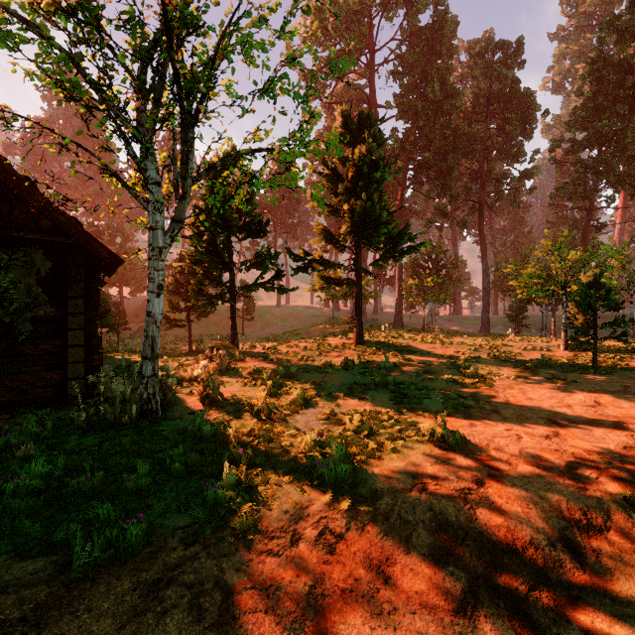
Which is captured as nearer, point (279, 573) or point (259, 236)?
point (279, 573)

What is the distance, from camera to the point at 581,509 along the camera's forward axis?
3895mm

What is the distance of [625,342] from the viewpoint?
10258 millimetres

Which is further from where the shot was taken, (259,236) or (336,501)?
(259,236)

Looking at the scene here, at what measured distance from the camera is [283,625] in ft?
8.52

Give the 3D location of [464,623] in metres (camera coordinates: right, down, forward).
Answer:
(1.30, 2.71, 2.81)

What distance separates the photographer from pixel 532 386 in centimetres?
943

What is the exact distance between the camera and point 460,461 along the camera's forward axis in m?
4.96

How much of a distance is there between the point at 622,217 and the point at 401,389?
219 feet

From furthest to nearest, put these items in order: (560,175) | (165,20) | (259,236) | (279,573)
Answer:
(560,175) > (259,236) > (165,20) > (279,573)

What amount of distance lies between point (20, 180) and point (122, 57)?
468 centimetres

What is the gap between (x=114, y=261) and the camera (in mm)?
7734

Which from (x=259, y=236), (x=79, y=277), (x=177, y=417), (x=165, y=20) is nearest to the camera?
(x=165, y=20)

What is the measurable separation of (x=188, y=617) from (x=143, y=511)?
1.45 metres

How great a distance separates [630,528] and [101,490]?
6308 mm

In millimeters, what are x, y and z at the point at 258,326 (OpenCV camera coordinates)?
(-7856, 1254, 42250)

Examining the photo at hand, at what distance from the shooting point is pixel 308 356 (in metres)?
13.4

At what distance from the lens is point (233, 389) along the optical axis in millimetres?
9164

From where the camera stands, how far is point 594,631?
8.84 feet

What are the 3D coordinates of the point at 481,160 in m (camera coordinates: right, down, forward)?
(16.95, -16.24, 32.78)

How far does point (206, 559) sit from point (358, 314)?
43.0ft

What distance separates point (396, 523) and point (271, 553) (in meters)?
1.47

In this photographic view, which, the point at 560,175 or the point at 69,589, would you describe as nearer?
the point at 69,589
